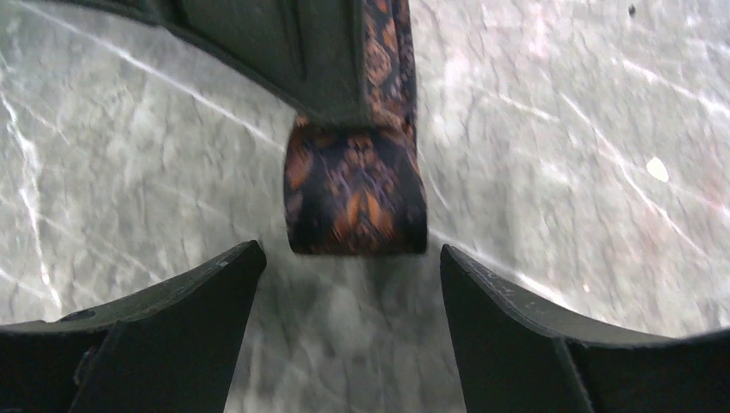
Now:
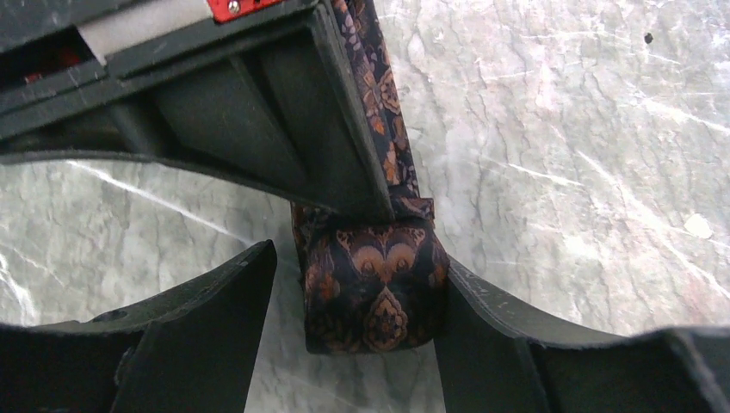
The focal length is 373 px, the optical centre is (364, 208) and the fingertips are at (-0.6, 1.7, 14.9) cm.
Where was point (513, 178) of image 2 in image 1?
[501, 107]
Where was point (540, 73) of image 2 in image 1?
[535, 25]
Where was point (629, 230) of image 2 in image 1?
[598, 164]
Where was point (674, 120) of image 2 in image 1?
[646, 80]
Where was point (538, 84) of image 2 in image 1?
[532, 34]
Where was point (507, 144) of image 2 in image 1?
[499, 78]
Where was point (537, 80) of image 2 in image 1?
[532, 30]
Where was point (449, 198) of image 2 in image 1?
[442, 116]
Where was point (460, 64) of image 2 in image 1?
[465, 7]
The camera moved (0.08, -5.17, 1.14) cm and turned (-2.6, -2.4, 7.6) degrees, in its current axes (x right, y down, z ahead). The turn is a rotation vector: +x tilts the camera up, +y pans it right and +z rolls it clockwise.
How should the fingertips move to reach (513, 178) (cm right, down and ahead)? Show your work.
Same point in image 1: (501, 107)
Lens distortion: small
Corrected for the turn = (501, 107) rotated by (2.6, 2.4, -7.6) degrees = (505, 68)
Disparity in y = 68 - 178 = -110 px
Pixels from centre = 68 - 208 = -140 px
Depth = (focal length × move down - pixels from centre × move ahead) / disparity = (373 × (-5.17) - (-140) × 1.14) / (-110) = (-1928.41 - (-159.6)) / (-110) = -1768.81 / (-110) = 16.1 cm
Right of the camera = (x - centre x) × depth / focal length = (513 - 364) × 16.1 / 373 = 6.4 cm
Down from the camera = (y - centre y) × depth / focal length = (178 - 208) × 16.1 / 373 = -1.3 cm
From the fingertips = (right, down, depth) - fingertips = (6.4, -1.3, 16.1) - (-0.6, 1.7, 14.9) = (7.0, -3.0, 1.2) cm
Between the fingers? no
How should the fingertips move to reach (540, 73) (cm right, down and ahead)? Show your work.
Same point in image 1: (535, 25)
Lens distortion: small
Corrected for the turn = (535, 25) rotated by (2.6, 2.4, -7.6) degrees = (531, -24)
Disparity in y = -24 - 73 = -97 px
Pixels from centre = -24 - 208 = -232 px
Depth = (focal length × move down - pixels from centre × move ahead) / disparity = (373 × (-5.17) - (-232) × 1.14) / (-97) = (-1928.41 - (-264.48)) / (-97) = -1663.93 / (-97) = 17.2 cm
Right of the camera = (x - centre x) × depth / focal length = (540 - 364) × 17.2 / 373 = 8.1 cm
Down from the camera = (y - centre y) × depth / focal length = (73 - 208) × 17.2 / 373 = -6.2 cm
From the fingertips = (right, down, depth) - fingertips = (8.1, -6.2, 17.2) - (-0.6, 1.7, 14.9) = (8.7, -7.9, 2.3) cm
Between the fingers? no
